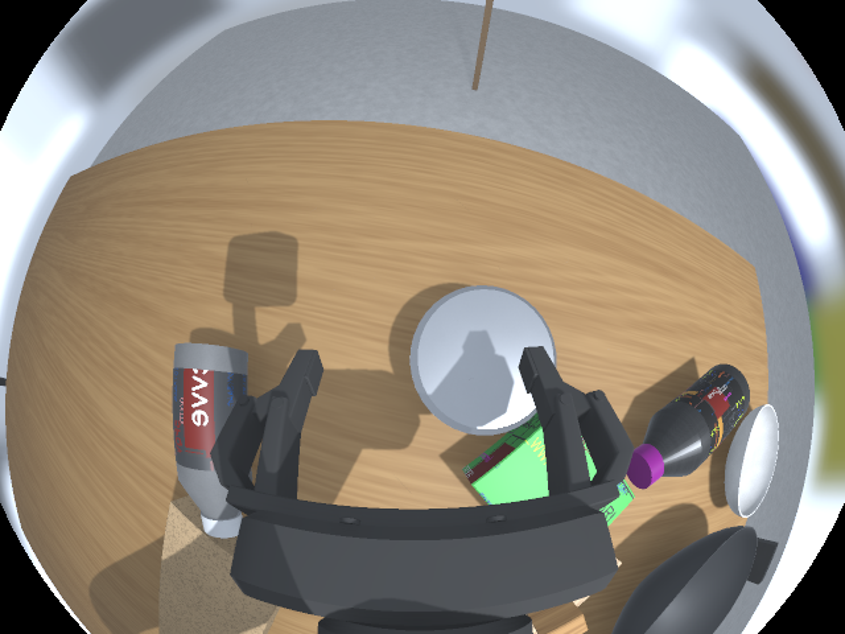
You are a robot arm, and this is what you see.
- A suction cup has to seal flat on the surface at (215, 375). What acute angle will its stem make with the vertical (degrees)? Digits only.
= 49
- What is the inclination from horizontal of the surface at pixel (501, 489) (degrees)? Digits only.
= 0
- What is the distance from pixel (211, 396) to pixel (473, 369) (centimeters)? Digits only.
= 14.9
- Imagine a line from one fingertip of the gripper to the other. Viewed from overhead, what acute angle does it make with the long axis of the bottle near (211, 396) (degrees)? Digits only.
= 88
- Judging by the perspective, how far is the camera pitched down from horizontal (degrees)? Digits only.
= 75
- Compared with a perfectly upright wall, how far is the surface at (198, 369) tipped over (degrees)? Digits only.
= 66
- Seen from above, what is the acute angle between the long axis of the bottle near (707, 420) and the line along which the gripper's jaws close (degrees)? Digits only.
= 15
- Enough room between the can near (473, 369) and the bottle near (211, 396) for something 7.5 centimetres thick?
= Yep
